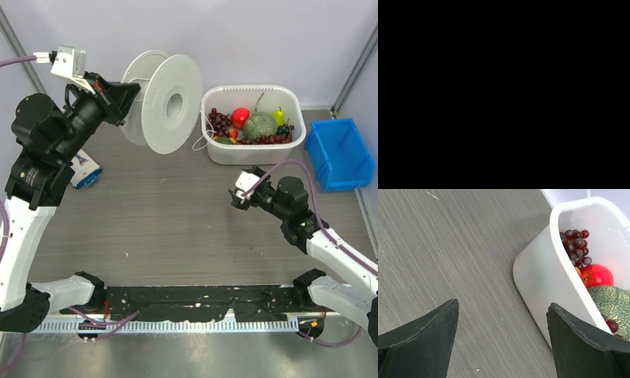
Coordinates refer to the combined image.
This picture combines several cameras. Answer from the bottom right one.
Distance of the white tub seen at 544,276 from the lens? Answer in a sentence. Answer: The depth of the white tub seen at 544,276 is 0.313 m.
So which is further, the spot at 513,312 or the spot at 388,274? Answer in a sentence. Answer: Of the two, the spot at 513,312 and the spot at 388,274, the farther is the spot at 513,312.
Find the depth of the spot at 611,358. Answer in a sentence. Answer: Measured from the camera, the spot at 611,358 is 0.060 m away.
